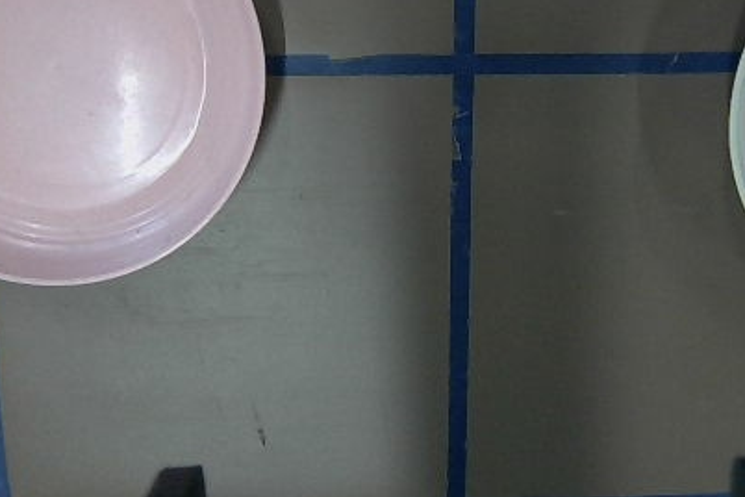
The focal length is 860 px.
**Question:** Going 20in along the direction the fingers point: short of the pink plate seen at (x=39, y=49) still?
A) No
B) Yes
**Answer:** A

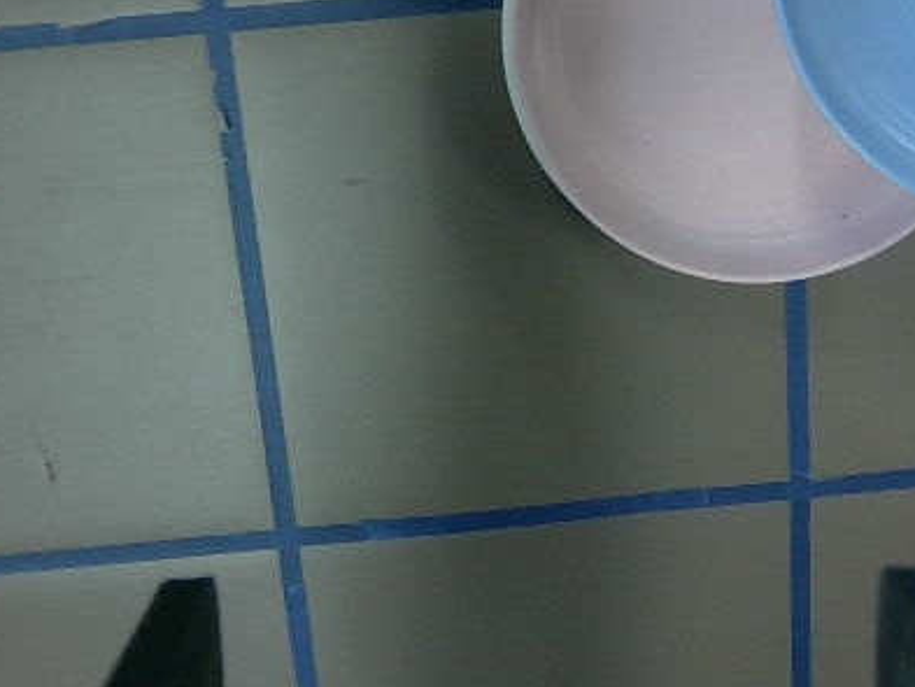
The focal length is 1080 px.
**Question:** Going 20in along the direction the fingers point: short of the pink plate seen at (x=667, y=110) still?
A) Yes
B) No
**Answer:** B

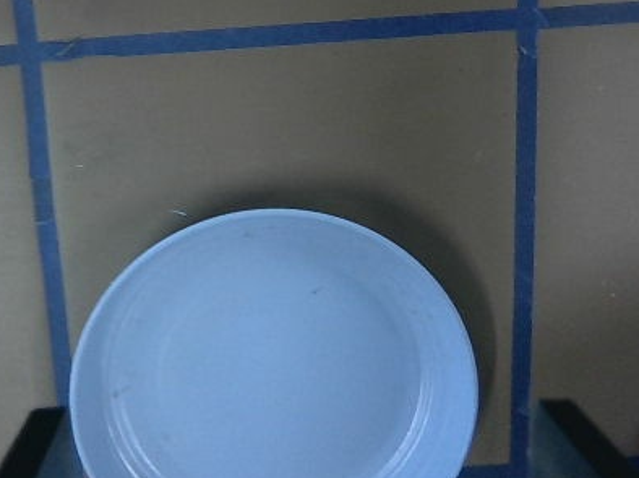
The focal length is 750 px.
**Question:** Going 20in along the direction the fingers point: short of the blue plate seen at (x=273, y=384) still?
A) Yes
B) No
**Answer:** B

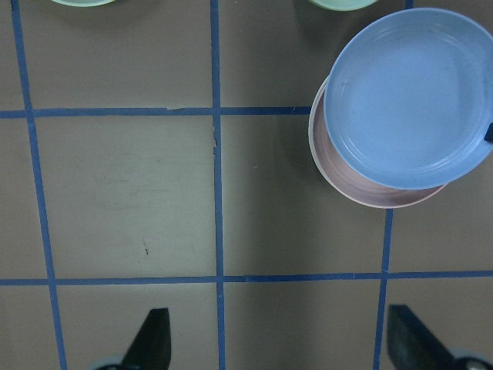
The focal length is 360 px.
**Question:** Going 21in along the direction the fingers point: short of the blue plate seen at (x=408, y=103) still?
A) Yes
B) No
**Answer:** B

